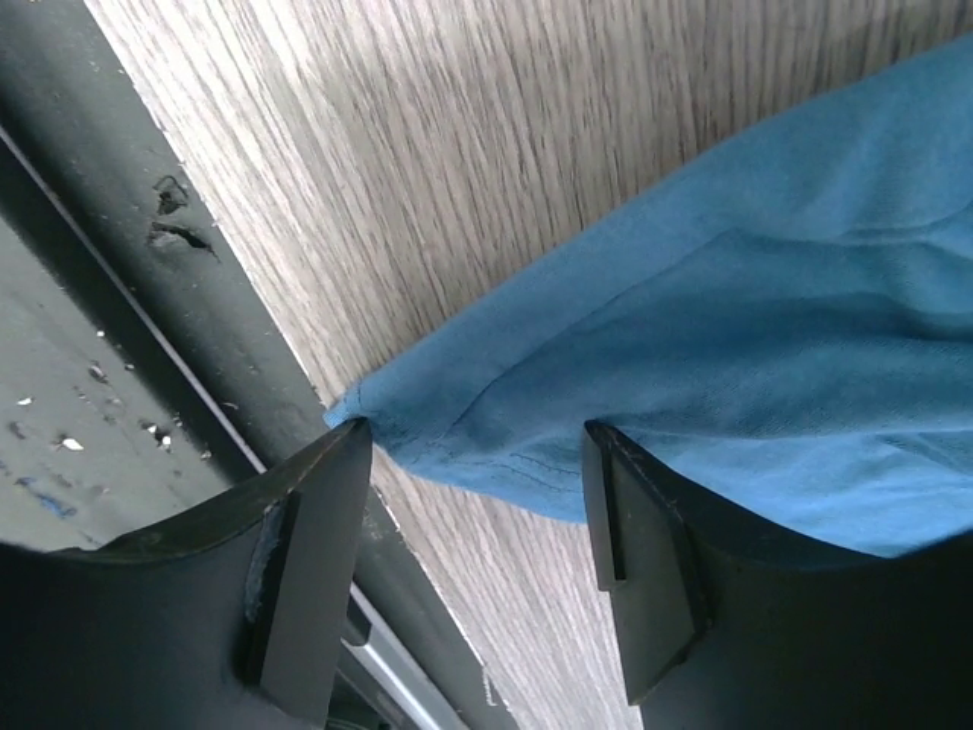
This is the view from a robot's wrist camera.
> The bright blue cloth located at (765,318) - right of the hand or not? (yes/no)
yes
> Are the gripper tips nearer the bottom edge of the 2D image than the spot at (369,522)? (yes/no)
no
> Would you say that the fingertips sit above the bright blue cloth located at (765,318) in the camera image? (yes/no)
no
